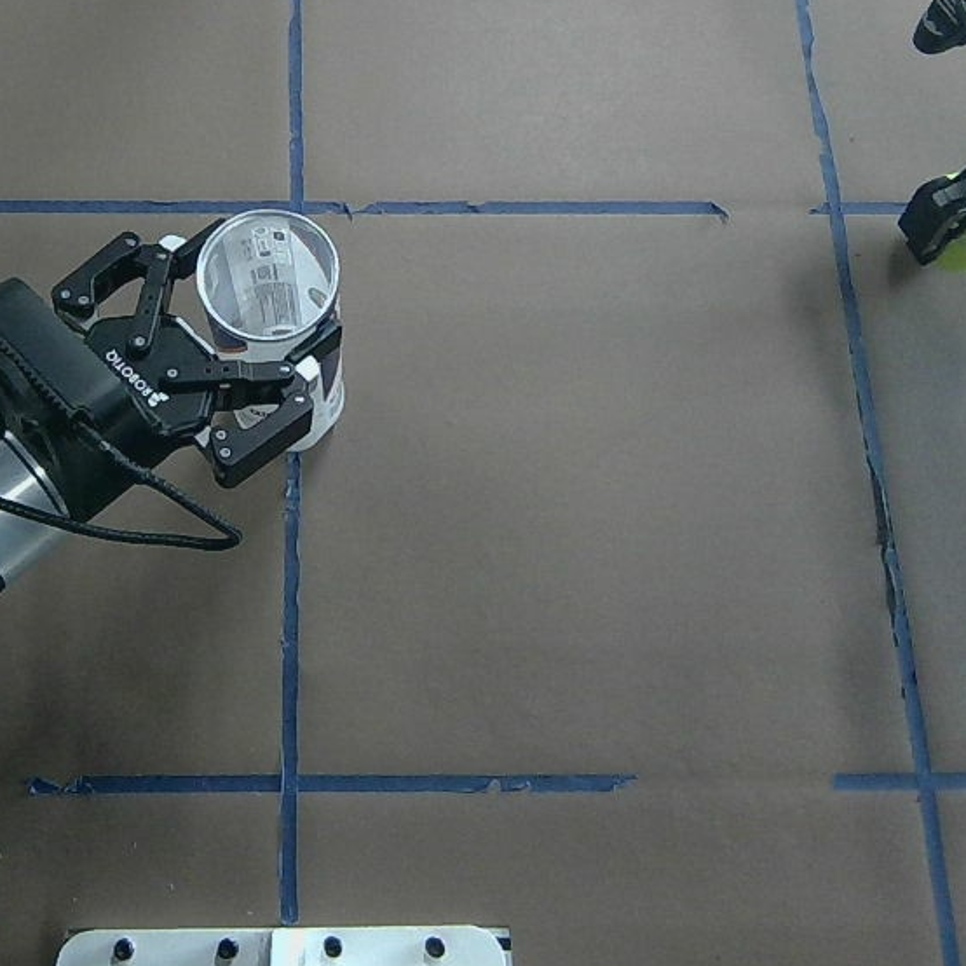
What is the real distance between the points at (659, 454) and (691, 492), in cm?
3.3
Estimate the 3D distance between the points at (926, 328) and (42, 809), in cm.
68.0
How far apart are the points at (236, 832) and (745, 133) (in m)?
0.620
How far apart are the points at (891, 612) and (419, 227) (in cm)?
41.0
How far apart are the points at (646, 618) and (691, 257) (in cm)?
26.6
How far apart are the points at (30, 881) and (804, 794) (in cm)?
47.8
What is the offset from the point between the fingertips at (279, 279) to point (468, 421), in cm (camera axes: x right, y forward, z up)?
12.4, 16.7, -8.7
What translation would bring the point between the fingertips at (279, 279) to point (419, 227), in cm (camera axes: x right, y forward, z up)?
9.4, 22.2, 5.2
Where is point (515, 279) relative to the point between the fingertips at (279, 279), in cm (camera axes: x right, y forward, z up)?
16.3, 21.1, 1.3
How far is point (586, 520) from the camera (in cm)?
81.9
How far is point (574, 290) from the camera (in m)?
0.877
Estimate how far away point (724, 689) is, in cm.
78.1
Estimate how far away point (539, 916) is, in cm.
73.1
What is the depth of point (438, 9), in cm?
96.0
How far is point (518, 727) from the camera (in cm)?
76.8
